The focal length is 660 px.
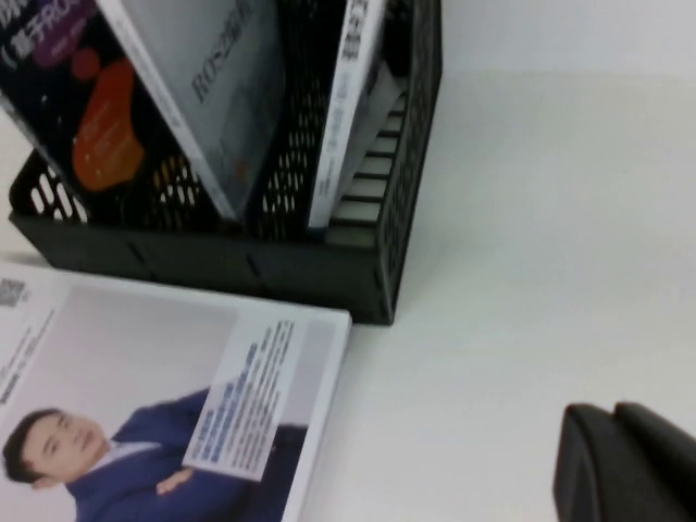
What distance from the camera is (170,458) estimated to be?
0.407 meters

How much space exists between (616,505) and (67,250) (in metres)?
0.452

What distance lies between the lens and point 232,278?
45.1 cm

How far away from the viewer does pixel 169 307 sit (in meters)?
0.466

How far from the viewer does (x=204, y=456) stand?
1.329ft

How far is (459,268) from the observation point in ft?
1.571

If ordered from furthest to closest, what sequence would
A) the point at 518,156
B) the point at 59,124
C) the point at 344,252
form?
the point at 518,156 > the point at 59,124 > the point at 344,252

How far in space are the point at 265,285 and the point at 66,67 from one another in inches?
7.89

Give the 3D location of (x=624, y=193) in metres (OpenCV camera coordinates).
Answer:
(0.208, -0.061, 0.498)

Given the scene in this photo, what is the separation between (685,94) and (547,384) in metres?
0.291

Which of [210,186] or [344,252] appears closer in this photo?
[344,252]

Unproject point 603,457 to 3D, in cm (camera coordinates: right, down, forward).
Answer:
(3.7, 2.6, 9.5)

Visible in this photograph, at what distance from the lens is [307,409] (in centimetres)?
41.2

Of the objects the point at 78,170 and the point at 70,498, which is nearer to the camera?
the point at 70,498

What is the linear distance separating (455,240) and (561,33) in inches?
7.96

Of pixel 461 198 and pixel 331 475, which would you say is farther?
pixel 461 198

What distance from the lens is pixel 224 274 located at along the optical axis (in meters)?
0.448

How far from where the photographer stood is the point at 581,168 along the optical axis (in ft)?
1.693

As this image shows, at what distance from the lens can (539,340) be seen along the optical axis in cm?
44.0

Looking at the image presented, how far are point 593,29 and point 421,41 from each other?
17.4 cm

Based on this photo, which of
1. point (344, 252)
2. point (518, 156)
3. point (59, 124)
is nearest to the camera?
point (344, 252)

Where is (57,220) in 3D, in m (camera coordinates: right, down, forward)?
(-0.192, -0.036, 0.441)

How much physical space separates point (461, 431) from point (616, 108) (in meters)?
0.307
